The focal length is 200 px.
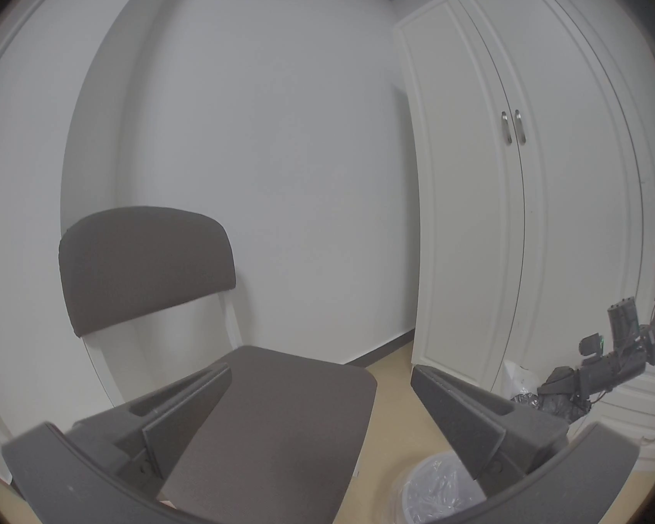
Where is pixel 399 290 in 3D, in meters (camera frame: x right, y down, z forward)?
(0.404, 0.160, 1.076)

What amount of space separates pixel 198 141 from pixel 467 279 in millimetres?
1024

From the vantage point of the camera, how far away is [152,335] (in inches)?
18.21

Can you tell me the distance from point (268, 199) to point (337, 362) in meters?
0.772

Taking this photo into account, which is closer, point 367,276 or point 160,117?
point 160,117

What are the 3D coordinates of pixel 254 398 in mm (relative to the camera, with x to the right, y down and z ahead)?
(-132, 250, 301)

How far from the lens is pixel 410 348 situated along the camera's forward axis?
3.745ft

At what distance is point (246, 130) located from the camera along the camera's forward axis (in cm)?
57.4

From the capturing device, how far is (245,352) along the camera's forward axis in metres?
0.455

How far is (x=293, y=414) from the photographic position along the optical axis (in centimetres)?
27.1

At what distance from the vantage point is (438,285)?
738 mm

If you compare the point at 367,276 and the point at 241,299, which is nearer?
the point at 241,299

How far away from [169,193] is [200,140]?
0.194 meters

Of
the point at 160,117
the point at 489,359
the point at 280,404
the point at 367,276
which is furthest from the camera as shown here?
the point at 367,276

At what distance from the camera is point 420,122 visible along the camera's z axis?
26.62 inches

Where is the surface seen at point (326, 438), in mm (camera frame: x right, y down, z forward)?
(1, 257, 226)

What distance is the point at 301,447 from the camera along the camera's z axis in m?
0.210

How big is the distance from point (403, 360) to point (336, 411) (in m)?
0.926

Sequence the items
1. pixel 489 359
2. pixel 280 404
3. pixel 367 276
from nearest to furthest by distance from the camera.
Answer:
pixel 280 404 < pixel 489 359 < pixel 367 276

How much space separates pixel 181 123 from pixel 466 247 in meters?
1.043

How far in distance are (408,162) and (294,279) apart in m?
0.915

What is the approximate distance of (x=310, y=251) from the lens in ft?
2.475

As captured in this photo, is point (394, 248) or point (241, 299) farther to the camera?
point (394, 248)
